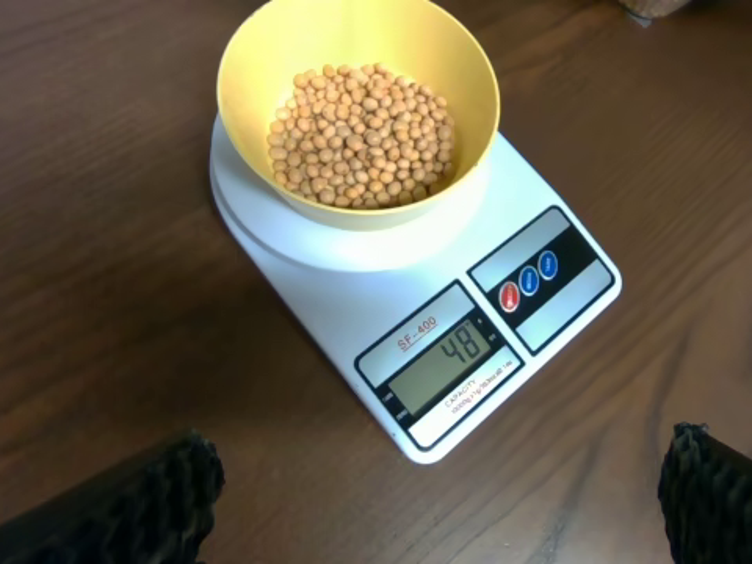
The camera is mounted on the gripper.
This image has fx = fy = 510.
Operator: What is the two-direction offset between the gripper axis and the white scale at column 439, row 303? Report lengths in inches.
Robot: In gripper coordinates, pointing the fingers straight at the white scale at column 439, row 303 calls for a shift of 0.1 in left and 2.0 in down.
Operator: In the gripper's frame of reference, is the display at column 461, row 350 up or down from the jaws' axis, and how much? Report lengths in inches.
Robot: The up/down move of the end effector in its own frame that lines it up with the display at column 461, row 350 is 2.7 in down.
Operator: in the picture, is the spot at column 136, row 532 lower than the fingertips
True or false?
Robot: True.
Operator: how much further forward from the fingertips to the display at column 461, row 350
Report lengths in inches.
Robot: It's 5.6 in.
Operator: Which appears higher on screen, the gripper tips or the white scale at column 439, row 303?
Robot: In the camera image, the white scale at column 439, row 303 appears higher than the gripper tips.
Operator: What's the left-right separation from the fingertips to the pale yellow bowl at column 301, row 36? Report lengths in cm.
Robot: 6.9 cm left to line up with the pale yellow bowl at column 301, row 36.
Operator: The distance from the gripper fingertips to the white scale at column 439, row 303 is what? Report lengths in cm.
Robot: About 16.4 cm straight-line.
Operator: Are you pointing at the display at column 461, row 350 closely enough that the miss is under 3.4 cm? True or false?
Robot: false
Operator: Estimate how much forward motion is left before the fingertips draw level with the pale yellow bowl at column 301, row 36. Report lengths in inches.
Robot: About 7.8 in.
